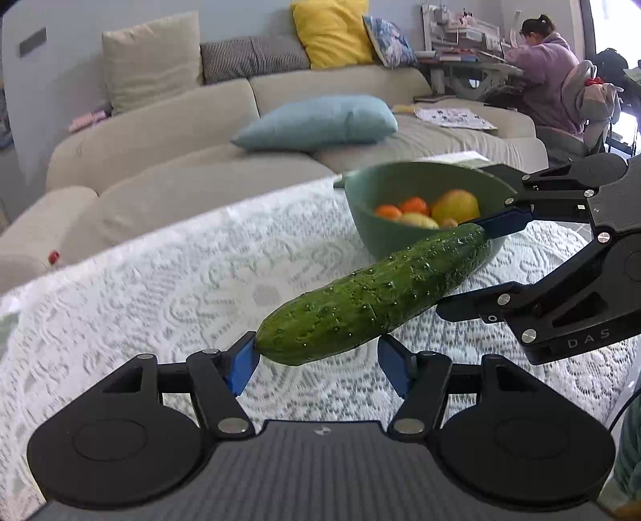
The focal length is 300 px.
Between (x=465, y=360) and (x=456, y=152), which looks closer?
(x=465, y=360)

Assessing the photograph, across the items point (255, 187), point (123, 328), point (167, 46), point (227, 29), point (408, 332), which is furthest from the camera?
point (227, 29)

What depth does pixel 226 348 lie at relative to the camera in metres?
0.255

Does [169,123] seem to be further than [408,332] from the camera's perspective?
Yes

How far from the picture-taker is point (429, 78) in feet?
4.646

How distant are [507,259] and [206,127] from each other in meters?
1.149

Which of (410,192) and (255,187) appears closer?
(410,192)

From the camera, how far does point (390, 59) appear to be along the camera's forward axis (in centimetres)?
122.1

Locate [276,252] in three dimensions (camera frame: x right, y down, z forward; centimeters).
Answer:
(-5.8, -2.0, 37.6)

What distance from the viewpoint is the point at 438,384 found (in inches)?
3.09

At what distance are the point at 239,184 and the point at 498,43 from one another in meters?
1.945

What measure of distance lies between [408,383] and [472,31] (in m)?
2.076

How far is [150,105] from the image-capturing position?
94.6 centimetres

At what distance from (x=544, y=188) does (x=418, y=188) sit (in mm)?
234

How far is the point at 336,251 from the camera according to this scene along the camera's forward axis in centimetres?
36.4

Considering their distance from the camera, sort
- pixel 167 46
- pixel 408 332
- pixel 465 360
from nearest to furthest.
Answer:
1. pixel 465 360
2. pixel 408 332
3. pixel 167 46

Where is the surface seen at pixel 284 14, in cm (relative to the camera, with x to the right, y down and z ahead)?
(-18.5, -125.0, 107.3)

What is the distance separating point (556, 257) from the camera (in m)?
0.303

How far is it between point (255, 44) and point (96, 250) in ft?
3.720

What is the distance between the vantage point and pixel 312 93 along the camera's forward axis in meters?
1.172

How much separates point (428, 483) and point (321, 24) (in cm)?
158.2

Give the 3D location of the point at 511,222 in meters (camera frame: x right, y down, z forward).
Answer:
(0.125, -0.030, 0.167)

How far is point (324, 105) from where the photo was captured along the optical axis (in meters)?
0.741
